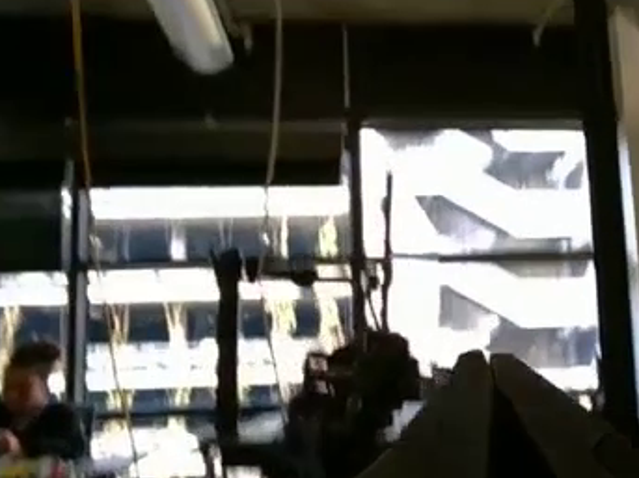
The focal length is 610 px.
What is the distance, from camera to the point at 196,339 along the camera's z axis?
3.362 m

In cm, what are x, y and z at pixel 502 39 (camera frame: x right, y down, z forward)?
(111.4, -121.4, 363.1)

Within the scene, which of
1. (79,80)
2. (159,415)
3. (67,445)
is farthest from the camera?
(79,80)

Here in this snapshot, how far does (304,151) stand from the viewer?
355.8 cm

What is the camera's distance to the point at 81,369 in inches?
131.54

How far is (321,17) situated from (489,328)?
6.751ft

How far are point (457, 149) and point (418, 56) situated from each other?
60.1 cm

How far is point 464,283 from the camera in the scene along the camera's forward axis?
11.383ft

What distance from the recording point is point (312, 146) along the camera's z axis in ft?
11.688

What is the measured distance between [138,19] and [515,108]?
7.242ft

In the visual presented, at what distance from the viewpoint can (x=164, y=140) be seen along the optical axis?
140.11 inches

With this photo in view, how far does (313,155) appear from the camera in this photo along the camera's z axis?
3.556 meters

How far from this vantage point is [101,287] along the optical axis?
3.419 metres

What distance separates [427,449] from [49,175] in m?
3.735

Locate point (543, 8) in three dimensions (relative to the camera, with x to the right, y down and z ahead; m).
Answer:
(1.320, -1.366, 3.493)

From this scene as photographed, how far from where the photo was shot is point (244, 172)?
354.1 cm

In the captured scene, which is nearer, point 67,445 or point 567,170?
point 67,445

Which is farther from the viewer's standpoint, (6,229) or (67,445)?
(6,229)

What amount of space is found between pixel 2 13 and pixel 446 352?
3058 mm

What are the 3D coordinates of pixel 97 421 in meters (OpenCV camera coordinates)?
(-1.139, 0.956, 3.279)

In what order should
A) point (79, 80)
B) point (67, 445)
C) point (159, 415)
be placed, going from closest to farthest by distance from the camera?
point (67, 445)
point (159, 415)
point (79, 80)

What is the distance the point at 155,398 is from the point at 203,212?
3.406 feet
